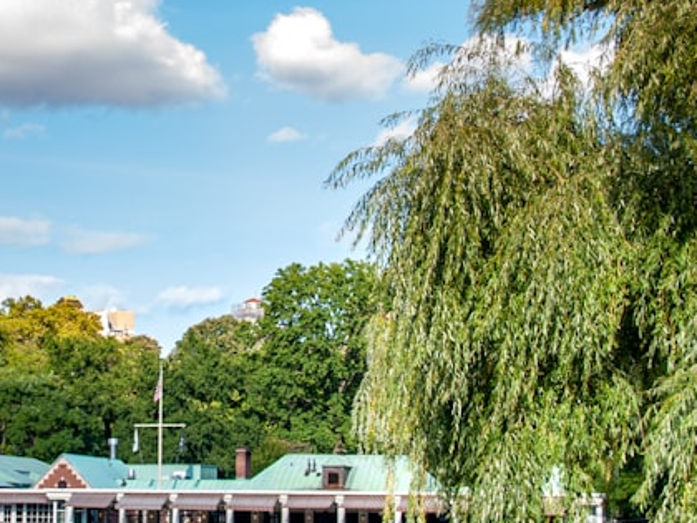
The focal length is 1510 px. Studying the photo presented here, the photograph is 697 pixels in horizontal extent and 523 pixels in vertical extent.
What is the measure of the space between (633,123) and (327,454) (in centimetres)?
5797

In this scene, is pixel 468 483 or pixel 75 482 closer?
pixel 468 483

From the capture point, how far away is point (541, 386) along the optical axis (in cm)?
1883

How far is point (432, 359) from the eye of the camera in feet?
62.6

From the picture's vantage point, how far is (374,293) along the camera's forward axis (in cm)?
2087

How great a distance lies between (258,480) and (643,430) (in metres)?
52.5

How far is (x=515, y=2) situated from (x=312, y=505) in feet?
157

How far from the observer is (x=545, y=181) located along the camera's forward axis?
1976 centimetres

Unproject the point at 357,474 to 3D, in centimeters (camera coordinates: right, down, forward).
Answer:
(39, 960, 6835)

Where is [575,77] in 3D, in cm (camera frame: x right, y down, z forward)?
(302, -246, 2047)

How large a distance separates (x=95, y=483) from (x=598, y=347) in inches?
2260

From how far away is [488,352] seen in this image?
19.1m

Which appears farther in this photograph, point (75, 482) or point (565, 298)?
point (75, 482)

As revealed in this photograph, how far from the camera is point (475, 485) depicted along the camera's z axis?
768 inches

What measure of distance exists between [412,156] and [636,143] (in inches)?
120

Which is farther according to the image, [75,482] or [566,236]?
[75,482]

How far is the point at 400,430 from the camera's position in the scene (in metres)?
20.2

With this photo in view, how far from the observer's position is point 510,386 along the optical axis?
61.4 feet

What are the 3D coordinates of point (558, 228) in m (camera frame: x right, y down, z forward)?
(2.53, -0.40, 18.47)

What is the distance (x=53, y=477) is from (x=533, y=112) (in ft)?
185

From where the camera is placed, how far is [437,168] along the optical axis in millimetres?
19709
